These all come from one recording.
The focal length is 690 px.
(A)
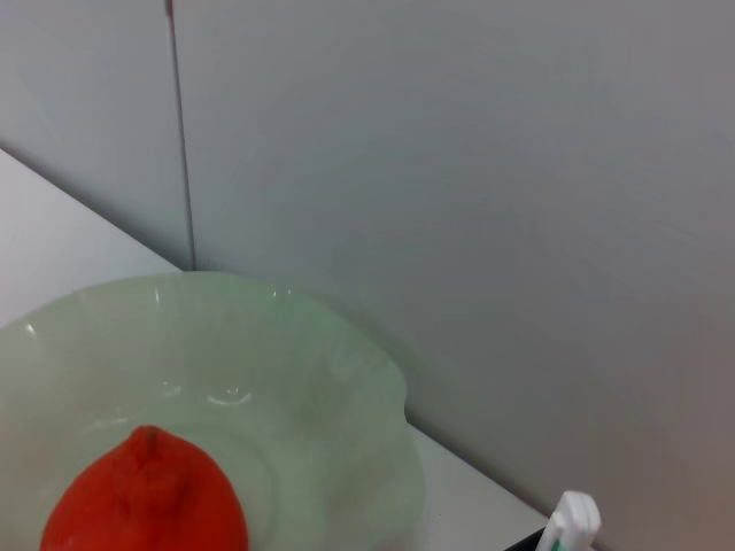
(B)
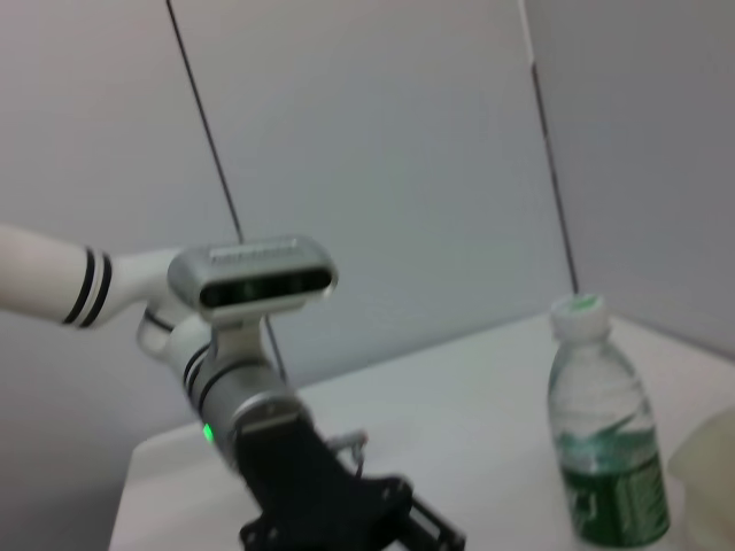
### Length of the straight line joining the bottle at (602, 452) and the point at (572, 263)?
55.5 cm.

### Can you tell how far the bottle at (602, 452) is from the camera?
39.7 cm.

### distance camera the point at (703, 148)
62.5 cm.

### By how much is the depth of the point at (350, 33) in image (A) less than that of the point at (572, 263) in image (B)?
62.5 cm.

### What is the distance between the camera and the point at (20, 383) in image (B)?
81.4 cm.

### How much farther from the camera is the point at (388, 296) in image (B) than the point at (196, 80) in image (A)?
51.5 cm.

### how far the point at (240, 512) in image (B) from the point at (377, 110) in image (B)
48.0 cm.

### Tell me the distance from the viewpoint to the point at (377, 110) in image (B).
83.7 cm.

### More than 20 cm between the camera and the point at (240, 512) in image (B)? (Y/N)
Y.

